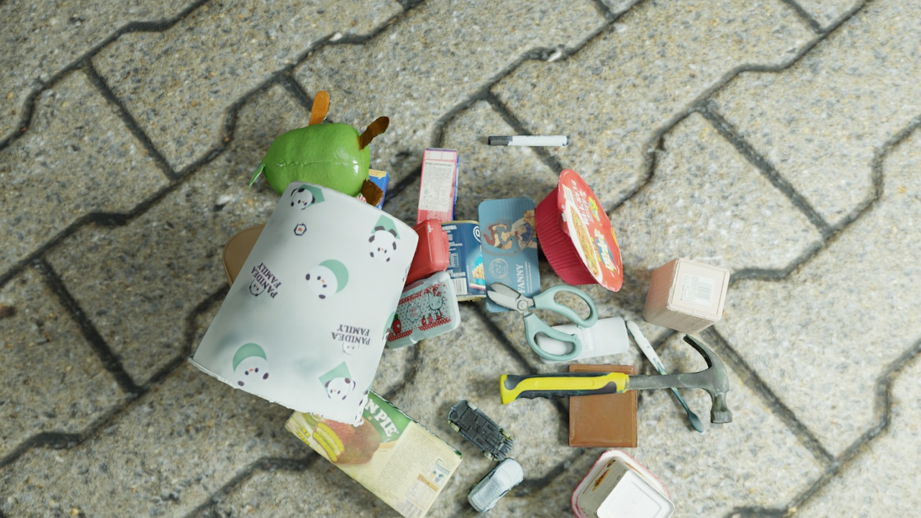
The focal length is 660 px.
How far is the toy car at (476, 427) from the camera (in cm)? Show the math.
Edge pixels: (452, 406), (508, 454)
Physical size across the view ≈ 10.8 cm
Apparent size = √((508 - 452)² + (454 - 406)²) = 74 px
Depth = focal length × physical size / apparent size = 660 × 10.8 / 74 = 96.3 cm
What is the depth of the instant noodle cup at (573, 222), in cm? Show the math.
Edge pixels: (560, 173), (619, 290)
Physical size across the view ≈ 19.3 cm
Apparent size = √((619 - 560)² + (290 - 173)²) = 131 px
Depth = focal length × physical size / apparent size = 660 × 19.3 / 131 = 97.2 cm
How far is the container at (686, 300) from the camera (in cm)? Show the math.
Edge pixels: (648, 287), (724, 305)
Physical size across the view ≈ 11.3 cm
Apparent size = √((724 - 648)² + (305 - 287)²) = 78 px
Depth = focal length × physical size / apparent size = 660 × 11.3 / 78 = 95.6 cm
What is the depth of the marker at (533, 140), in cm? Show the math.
Edge pixels: (488, 140), (568, 140)
Physical size across the view ≈ 13.0 cm
Apparent size = 568 - 488 = 80 px
Depth = focal length × physical size / apparent size = 660 × 13.0 / 80 = 107.2 cm
